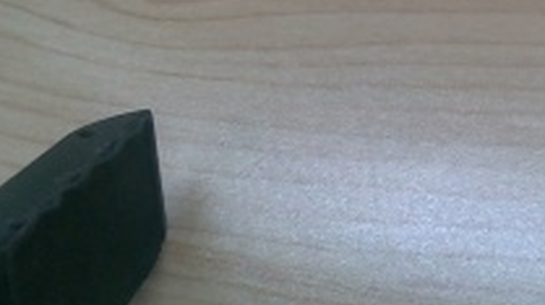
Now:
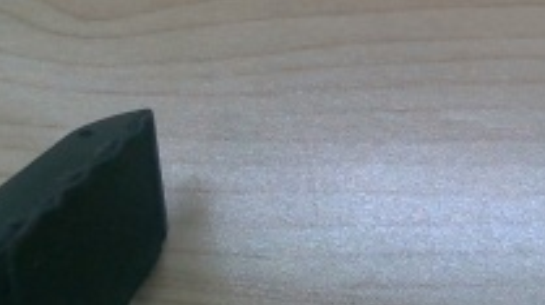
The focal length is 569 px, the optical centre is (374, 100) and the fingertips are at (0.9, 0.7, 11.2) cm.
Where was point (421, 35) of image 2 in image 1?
[487, 38]
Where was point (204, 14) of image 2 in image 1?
[272, 3]
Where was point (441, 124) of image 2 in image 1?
[505, 128]
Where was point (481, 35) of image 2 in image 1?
out of view
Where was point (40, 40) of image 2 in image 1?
[111, 19]
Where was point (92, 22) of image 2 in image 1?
[162, 4]
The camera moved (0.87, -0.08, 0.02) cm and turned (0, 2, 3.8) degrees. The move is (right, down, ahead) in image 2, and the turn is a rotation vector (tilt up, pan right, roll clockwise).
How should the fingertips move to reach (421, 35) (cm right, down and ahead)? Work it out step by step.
In image 1: (487, 38)
Lens distortion: small
With the camera's turn undone = (487, 38) rotated by (0, -2, -3.8) degrees = (462, 32)
Parallax in x = 462 - 421 = 41 px
Pixels from centre = 462 - 374 = 88 px
Depth = (focal length * move right - pixels from centre * move ahead) / parallax = (569 * 0.87 - 88 * 0.02) / 41 = (495.03 - 1.76) / 41 = 493.27 / 41 = 12.0 cm
Right of the camera = (x - centre x) * depth / focal length = (421 - 374) * 12.0 / 569 = 1.0 cm
Down from the camera = (y - centre y) * depth / focal length = (35 - 100) * 12.0 / 569 = -1.4 cm
Offset = (right, down, depth) - fingertips = (1.0, -1.4, 12.0) - (0.9, 0.7, 11.2) = (0.1, -2.1, 0.8) cm
Is that point where the fingertips would close? maybe
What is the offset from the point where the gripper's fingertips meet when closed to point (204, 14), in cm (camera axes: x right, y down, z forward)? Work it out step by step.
In image 1: (272, 3)
Lens distortion: small
With the camera's turn undone = (272, 3) rotated by (0, -2, -3.8) degrees = (245, 10)
Parallax in x = 245 - 204 = 41 px
Pixels from centre = 245 - 374 = -129 px
Depth = (focal length * move right - pixels from centre * move ahead) / parallax = (569 * 0.87 - (-129) * 0.02) / 41 = (495.03 - (-2.58)) / 41 = 497.61 / 41 = 12.1 cm
Right of the camera = (x - centre x) * depth / focal length = (204 - 374) * 12.1 / 569 = -3.6 cm
Down from the camera = (y - centre y) * depth / focal length = (14 - 100) * 12.1 / 569 = -1.8 cm
Offset = (right, down, depth) - fingertips = (-3.6, -1.8, 12.1) - (0.9, 0.7, 11.2) = (-4.5, -2.5, 0.9) cm
Is that point where the fingertips would close? no
